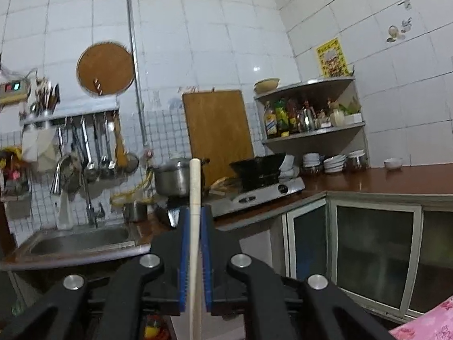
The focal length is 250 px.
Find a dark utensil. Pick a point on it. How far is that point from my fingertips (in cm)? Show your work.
Where the fingertips would meet: pixel (195, 216), depth ≈ 12.9 cm
Dark utensil: pixel (260, 165), depth ≈ 121.9 cm
Forward = object depth - fingertip depth = 121.9 - 12.9 = 109.0 cm
Right of the fingertips ≈ 34.0 cm
Down from the fingertips ≈ 5.3 cm
Straight-line distance = √(forward² + right² + down²) = √(109.0² + 34.0² + 5.3²) = 114.3 cm
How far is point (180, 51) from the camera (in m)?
1.571
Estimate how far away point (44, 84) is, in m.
1.246
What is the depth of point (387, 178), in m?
0.990
